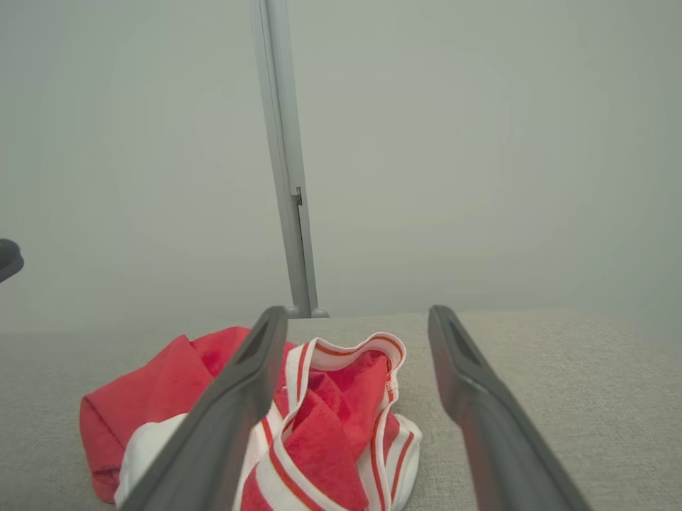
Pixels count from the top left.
**Question:** The wall at [535, 143] from the upright post at [285, 163], distance, in cm?
**Answer:** 46.0

**Question:** Give me the direct distance from the spot at [229, 149] to the spot at [443, 197]. In cm, please.
**Answer:** 42.1

**Question:** What's the z-distance of the upright post at [285, 163] from the camera, in cm?
**Answer:** 70.1

